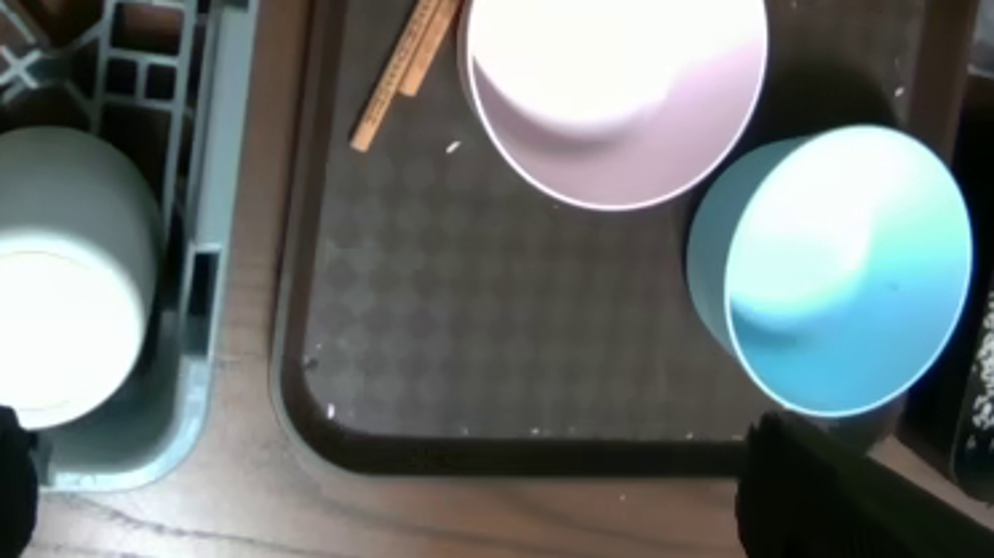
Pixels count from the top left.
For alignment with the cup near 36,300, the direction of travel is left.
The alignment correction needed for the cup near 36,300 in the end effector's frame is 85mm left and 57mm down.
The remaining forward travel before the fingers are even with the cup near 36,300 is 108mm.
